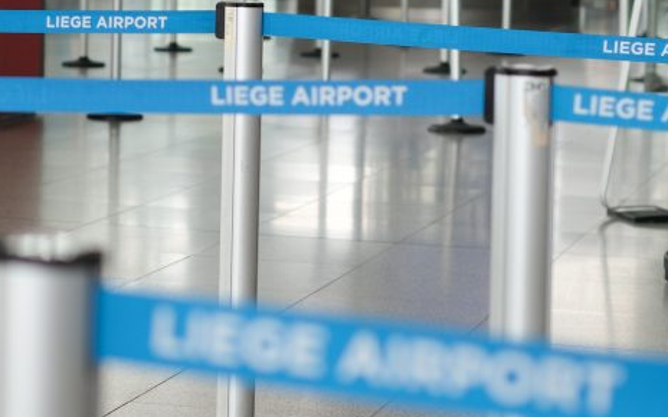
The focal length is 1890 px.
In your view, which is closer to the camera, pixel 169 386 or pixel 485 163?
pixel 169 386

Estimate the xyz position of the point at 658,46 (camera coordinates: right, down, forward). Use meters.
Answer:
(0.82, -0.41, 4.81)

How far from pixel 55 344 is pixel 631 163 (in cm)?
924

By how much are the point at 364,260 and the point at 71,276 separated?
586cm

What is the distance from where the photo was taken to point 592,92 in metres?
3.52

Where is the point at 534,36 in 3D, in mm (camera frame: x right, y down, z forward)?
(552, -474, 5231)

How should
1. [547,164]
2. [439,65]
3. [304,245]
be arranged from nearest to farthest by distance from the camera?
[547,164] < [304,245] < [439,65]

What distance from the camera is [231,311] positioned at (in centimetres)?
197

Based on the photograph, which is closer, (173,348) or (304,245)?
(173,348)

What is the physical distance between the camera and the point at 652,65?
1576cm

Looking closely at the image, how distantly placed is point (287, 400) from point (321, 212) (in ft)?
10.7

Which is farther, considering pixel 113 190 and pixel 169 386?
pixel 113 190

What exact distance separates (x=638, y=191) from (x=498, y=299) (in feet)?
22.1

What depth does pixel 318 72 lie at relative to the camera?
623 inches

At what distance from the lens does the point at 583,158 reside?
1108cm

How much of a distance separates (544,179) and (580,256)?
4865mm

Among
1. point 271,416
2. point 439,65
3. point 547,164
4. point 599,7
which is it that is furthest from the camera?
point 599,7

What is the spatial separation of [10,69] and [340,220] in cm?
420

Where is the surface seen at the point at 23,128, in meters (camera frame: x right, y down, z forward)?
(-1.96, -0.50, 11.83)

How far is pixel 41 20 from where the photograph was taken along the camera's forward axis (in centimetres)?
576

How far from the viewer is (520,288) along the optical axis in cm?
312

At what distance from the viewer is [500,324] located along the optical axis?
316cm

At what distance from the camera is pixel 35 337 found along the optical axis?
1822 millimetres
